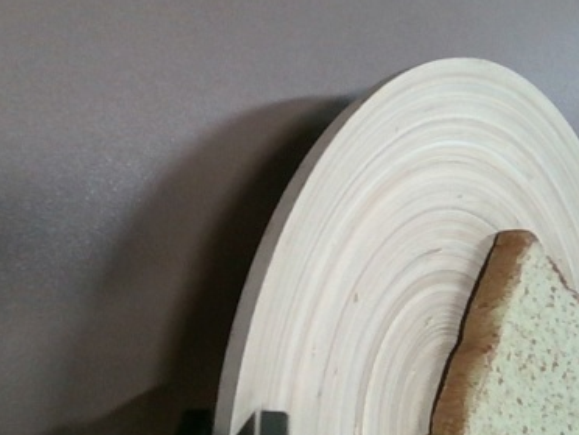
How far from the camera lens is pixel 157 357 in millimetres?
180

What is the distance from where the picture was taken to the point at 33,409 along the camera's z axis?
15.2cm

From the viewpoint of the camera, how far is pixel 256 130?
0.714 ft

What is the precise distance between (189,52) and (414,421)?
16.9 centimetres

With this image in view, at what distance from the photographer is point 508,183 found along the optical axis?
0.288 meters

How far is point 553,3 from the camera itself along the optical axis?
1.409 ft

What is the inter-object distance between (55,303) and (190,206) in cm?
5.4

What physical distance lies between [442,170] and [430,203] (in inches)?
0.57

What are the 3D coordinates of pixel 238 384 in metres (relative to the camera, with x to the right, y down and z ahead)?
(-0.012, 0.040, 0.143)

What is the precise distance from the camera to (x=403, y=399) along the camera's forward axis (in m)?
0.243

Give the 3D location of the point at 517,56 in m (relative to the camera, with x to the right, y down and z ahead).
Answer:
(0.141, -0.099, 0.379)

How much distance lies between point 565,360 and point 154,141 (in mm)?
222

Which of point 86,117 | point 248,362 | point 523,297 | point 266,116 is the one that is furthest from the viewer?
point 523,297

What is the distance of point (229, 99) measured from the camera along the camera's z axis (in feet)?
0.691

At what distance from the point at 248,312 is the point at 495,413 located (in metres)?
0.156

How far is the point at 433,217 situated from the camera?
253mm

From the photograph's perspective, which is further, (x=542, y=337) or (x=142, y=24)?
(x=542, y=337)

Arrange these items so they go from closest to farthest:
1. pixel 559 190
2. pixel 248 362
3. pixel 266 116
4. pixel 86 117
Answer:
pixel 248 362
pixel 86 117
pixel 266 116
pixel 559 190

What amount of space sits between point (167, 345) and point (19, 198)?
6.1 cm

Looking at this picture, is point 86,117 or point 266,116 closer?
point 86,117

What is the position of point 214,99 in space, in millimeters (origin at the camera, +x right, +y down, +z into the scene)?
(-26, -40, 205)

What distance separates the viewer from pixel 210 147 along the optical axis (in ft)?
0.663

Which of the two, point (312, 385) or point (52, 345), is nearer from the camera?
point (52, 345)
